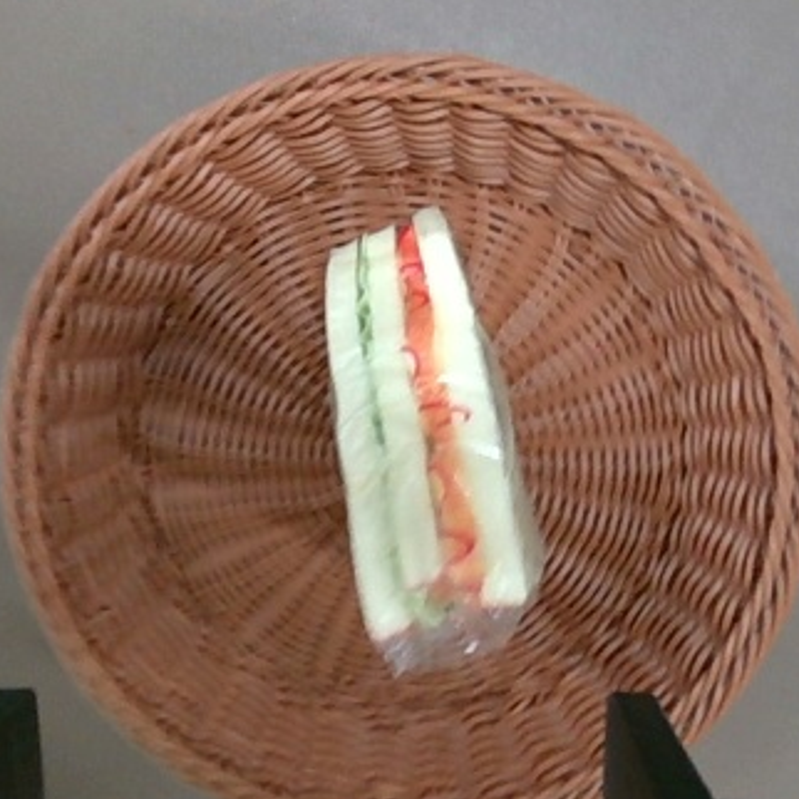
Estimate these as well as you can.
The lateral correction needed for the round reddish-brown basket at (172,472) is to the left.
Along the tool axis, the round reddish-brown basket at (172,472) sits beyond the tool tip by 0.229 m.
